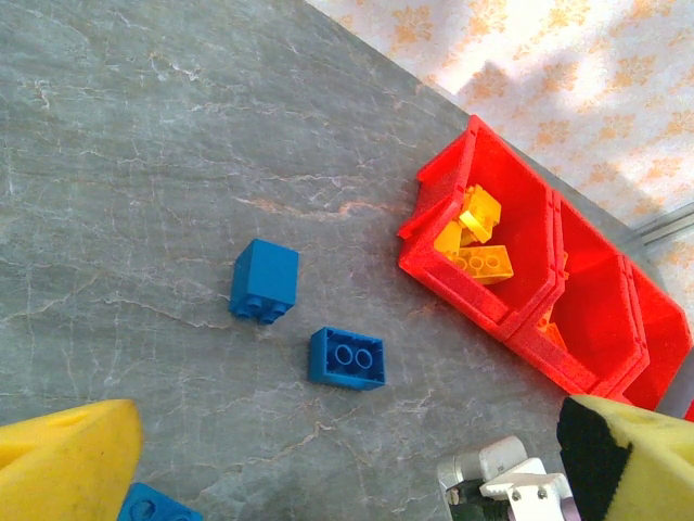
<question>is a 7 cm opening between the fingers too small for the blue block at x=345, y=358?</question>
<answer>Nope</answer>
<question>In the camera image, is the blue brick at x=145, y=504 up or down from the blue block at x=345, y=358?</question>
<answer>Down</answer>
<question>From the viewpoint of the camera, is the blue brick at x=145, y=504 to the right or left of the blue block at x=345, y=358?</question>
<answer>Left</answer>
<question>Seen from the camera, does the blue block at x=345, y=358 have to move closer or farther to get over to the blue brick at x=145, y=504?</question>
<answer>Closer</answer>
